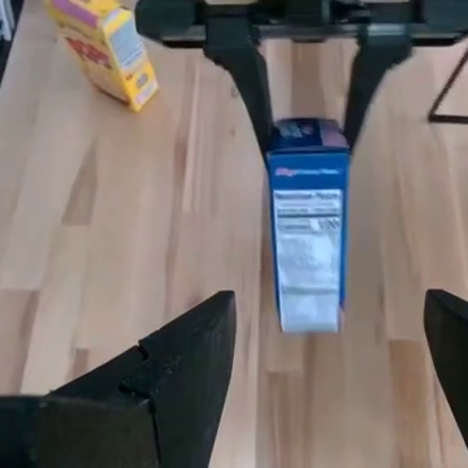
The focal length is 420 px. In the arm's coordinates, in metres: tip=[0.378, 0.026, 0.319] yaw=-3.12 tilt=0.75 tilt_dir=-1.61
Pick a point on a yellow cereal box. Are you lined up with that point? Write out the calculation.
Yellow cereal box: pixel (95, 21)
Spot straight below the gripper: (286, 379)
Error right in the image: about -0.185 m
Error up in the image: about 0.302 m
Image right, in the arm's axes = (cos(yaw), sin(yaw)) = (cos(-3.12), sin(-3.12)) = (-1.000, -0.022)
Image up, in the arm's axes = (-sin(yaw), cos(yaw)) = (0.022, -1.000)
Move = error right * image right + error up * image up = -0.185 * (-1.000, -0.022) + 0.302 * (0.022, -1.000) = (0.192, -0.298) m
Target = tip + move = (0.378, 0.026) + (0.192, -0.298) = (0.570, -0.272) m
Length of the move = sqrt(0.192^2 + (-0.298)^2) = 0.354 m
Lined up (within 0.02 m)? 0.354 >= 0.02, so no
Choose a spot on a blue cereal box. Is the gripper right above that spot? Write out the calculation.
Blue cereal box: pixel (308, 154)
Spot straight below the gripper: (286, 379)
Error right in the image: about 0.001 m
Error up in the image: about 0.098 m
Image right, in the arm's axes = (cos(yaw), sin(yaw)) = (cos(-3.12), sin(-3.12)) = (-1.000, -0.022)
Image up, in the arm's axes = (-sin(yaw), cos(yaw)) = (0.022, -1.000)
Move = error right * image right + error up * image up = 0.001 * (-1.000, -0.022) + 0.098 * (0.022, -1.000) = (0.001, -0.098) m
Target = tip + move = (0.378, 0.026) + (0.001, -0.098) = (0.379, -0.072) m
Length of the move = sqrt(0.001^2 + (-0.098)^2) = 0.098 m
Lined up (within 0.02 m)? 0.098 >= 0.02, so no
